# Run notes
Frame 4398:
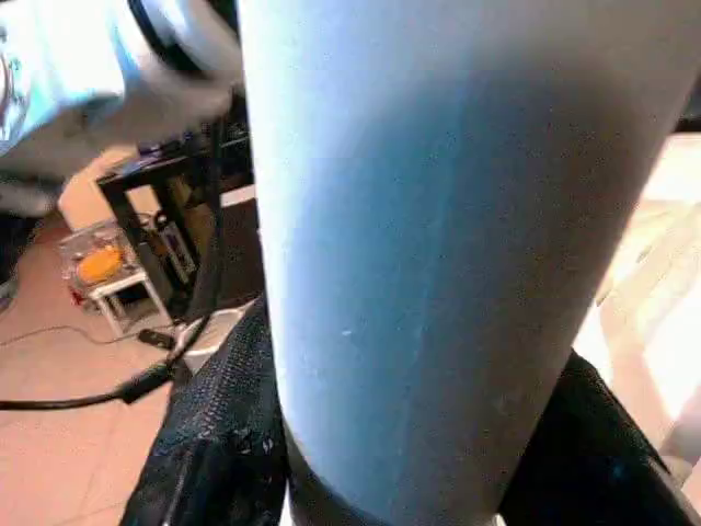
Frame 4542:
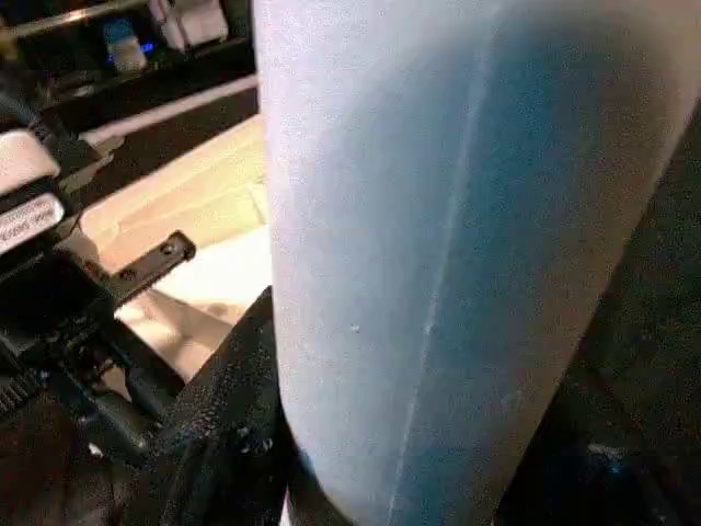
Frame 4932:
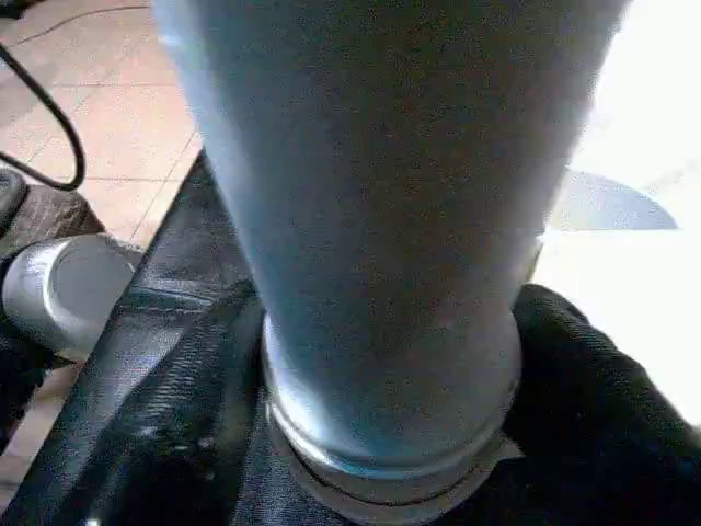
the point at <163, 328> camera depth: 165 mm
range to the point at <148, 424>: 61 mm
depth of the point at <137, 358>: 158 mm
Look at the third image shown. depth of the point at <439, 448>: 81 mm
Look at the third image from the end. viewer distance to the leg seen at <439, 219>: 44 mm
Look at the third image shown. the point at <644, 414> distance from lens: 63 mm
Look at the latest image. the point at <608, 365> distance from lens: 71 mm
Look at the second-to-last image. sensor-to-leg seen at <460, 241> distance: 44 mm
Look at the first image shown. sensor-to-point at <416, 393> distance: 56 mm
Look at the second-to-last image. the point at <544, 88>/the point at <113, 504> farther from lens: the point at <113, 504>
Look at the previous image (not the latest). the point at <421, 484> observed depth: 66 mm
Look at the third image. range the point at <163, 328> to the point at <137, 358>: 14 mm
